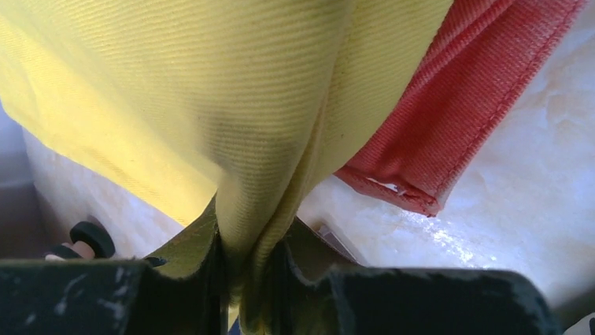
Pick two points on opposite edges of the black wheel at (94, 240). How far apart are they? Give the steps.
Actual size ≈ 5.2 cm
Edge pixels: (74, 225), (113, 253)
Size in the image = √((113 − 74)² + (253 − 225)²) = 48 px
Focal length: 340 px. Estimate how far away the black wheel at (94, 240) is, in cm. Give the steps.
Depth = focal length × actual size / size in the image = 340 × 5.2 / 48 = 36.8 cm
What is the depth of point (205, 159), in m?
0.106
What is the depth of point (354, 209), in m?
0.154
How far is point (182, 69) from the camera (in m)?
0.090
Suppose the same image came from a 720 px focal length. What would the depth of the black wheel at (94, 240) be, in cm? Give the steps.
Depth = focal length × actual size / size in the image = 720 × 5.2 / 48 = 78.0 cm
